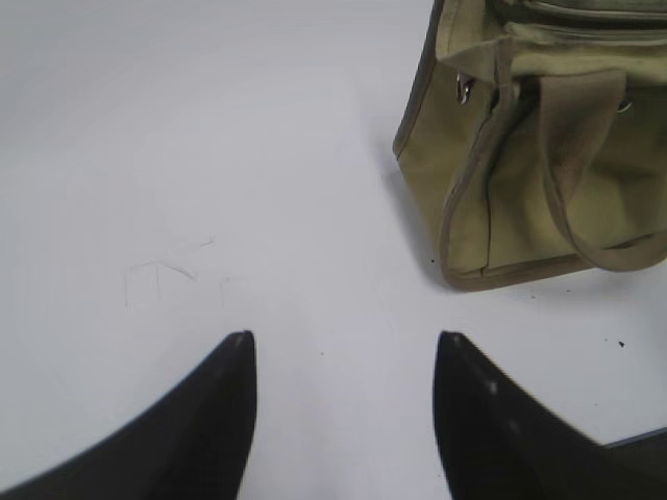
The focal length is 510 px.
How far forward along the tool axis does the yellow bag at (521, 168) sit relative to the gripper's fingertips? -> Approx. 219 millimetres
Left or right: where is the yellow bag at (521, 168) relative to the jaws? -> Right
